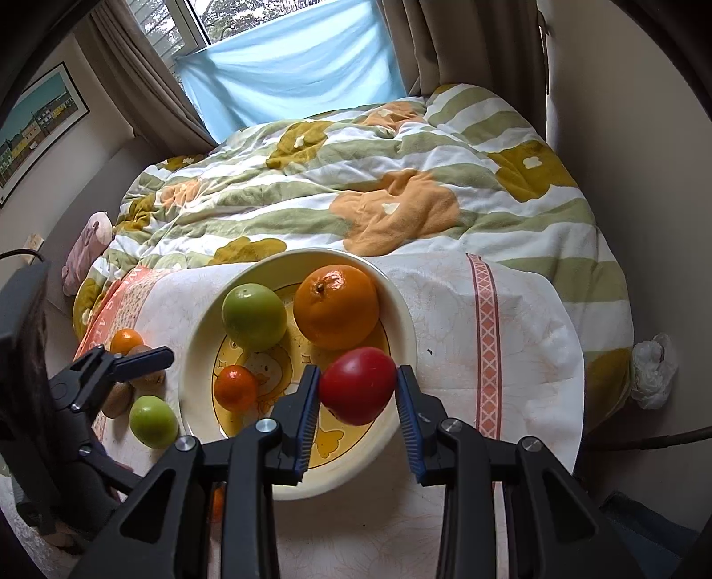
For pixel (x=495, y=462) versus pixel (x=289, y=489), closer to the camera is pixel (x=495, y=462).
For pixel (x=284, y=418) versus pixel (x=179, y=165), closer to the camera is pixel (x=284, y=418).
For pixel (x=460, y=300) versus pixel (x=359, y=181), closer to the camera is pixel (x=460, y=300).
